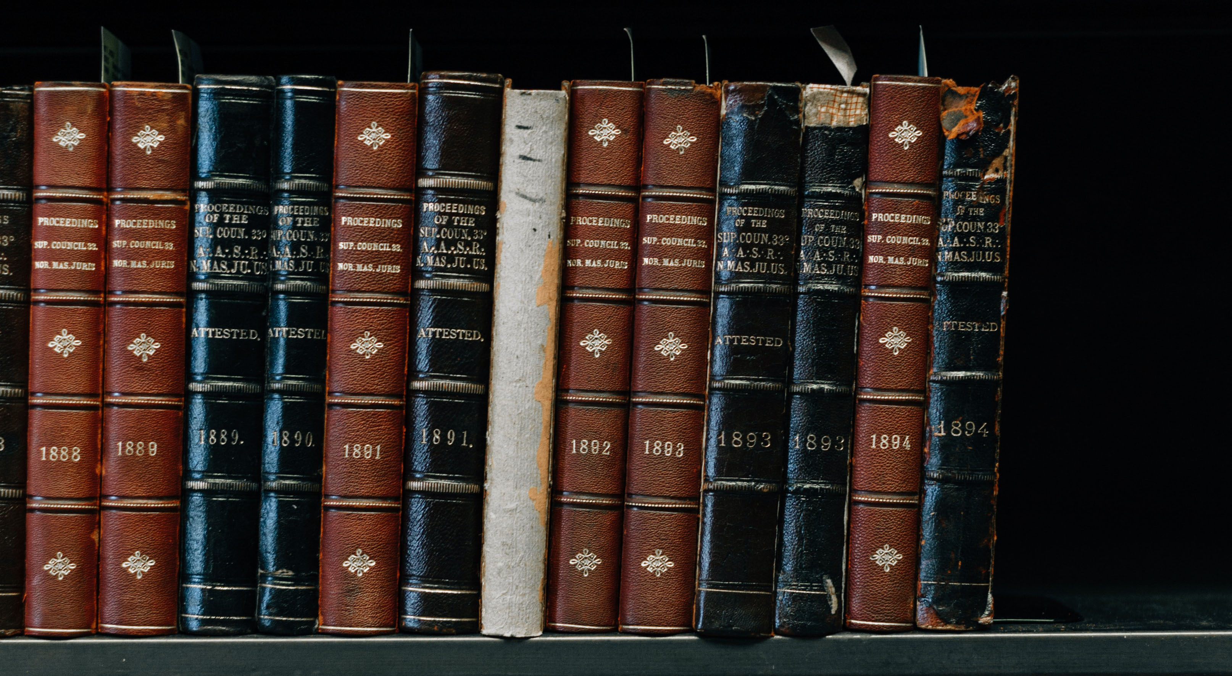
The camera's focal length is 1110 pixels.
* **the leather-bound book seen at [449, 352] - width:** 0.031 m.
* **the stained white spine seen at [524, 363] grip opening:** 0.025 m.
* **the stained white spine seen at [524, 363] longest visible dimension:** 0.227 m.
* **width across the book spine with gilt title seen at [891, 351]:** 0.027 m.
